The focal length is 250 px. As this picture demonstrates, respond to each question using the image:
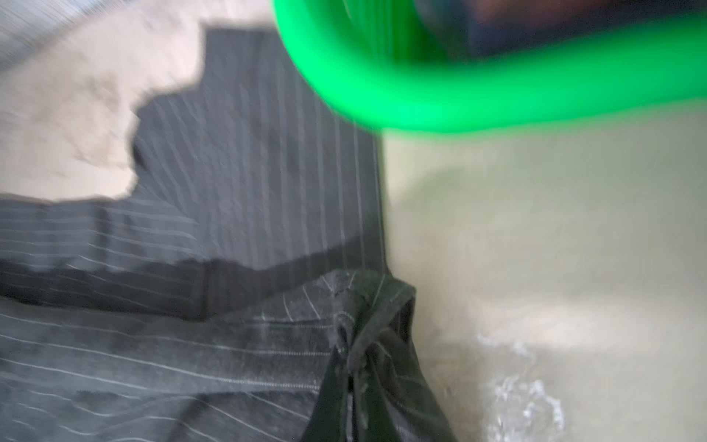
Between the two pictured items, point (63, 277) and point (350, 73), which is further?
point (63, 277)

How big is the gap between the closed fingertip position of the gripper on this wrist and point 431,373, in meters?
0.079

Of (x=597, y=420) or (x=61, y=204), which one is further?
(x=61, y=204)

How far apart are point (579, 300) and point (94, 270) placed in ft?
1.245

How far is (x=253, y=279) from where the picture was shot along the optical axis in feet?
0.574

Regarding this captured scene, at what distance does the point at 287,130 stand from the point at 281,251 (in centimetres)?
8.2

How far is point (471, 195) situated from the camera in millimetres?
148

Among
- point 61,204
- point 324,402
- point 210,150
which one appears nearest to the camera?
point 324,402

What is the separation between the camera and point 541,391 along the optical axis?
5.06 inches

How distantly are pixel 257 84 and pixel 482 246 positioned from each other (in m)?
0.197

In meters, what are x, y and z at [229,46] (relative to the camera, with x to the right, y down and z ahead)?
(-0.108, -0.144, 0.222)

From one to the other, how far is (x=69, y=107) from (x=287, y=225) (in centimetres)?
35.3

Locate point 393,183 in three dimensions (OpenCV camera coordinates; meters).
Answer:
(0.029, -0.021, 0.162)

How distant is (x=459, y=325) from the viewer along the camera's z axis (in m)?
0.144

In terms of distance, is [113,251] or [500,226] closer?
[500,226]

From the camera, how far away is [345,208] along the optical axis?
0.166 metres

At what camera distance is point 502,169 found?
145mm

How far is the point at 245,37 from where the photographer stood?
0.215 metres

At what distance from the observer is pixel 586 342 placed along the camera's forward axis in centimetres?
12.5

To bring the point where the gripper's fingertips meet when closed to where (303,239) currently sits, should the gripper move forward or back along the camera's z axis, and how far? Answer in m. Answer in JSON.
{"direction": "forward", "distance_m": 0.075}

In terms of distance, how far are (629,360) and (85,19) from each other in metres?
0.591

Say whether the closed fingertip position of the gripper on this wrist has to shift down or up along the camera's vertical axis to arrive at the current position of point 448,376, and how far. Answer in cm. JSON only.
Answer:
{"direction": "down", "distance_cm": 3.5}

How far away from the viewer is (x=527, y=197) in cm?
13.9

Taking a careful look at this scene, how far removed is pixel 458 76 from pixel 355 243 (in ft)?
0.376

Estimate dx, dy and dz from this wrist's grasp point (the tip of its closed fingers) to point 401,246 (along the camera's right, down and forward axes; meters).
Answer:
(0.034, -0.034, 0.063)

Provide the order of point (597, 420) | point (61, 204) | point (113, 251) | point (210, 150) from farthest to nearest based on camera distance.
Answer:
point (61, 204) → point (113, 251) → point (210, 150) → point (597, 420)

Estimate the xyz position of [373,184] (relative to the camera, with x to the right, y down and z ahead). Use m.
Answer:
(0.015, -0.021, 0.164)
